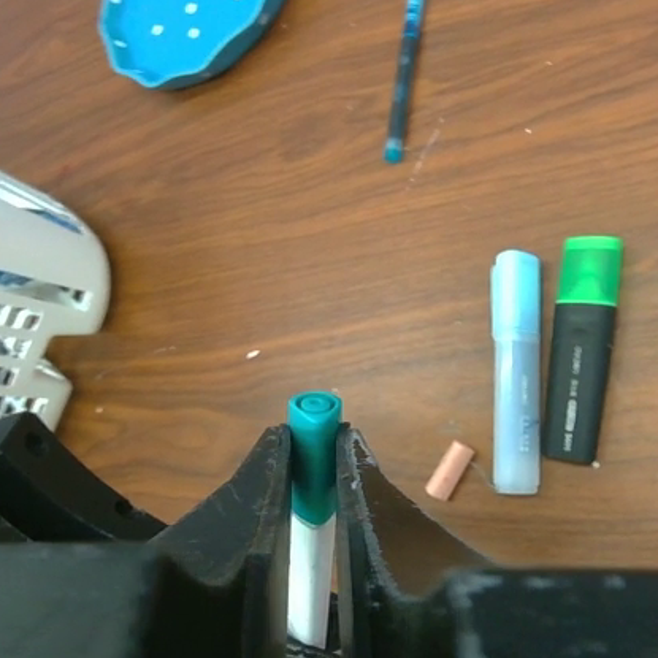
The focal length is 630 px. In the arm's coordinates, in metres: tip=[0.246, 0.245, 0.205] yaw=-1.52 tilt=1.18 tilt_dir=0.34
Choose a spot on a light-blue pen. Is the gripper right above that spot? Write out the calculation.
Light-blue pen: at (516, 279)
Going straight down, the gripper lands at: (525, 474)
Error right in the picture ≈ 0.004 m
Error up in the picture ≈ 0.092 m
Picture right, in the arm's axes = (cos(yaw), sin(yaw)) = (cos(-1.52), sin(-1.52)) = (0.051, -0.999)
Picture up, in the arm's axes = (-sin(yaw), cos(yaw)) = (0.999, 0.051)
Move = error right · picture right + error up · picture up = 0.004 · (0.051, -0.999) + 0.092 · (0.999, 0.051) = (0.092, 0.001) m
New position = tip + move = (0.246, 0.245) + (0.092, 0.001) = (0.338, 0.246) m
Distance to move = √(0.092² + 0.001²) = 0.092 m
Lined up (within 0.02 m)? 0.092 ≥ 0.02, so no
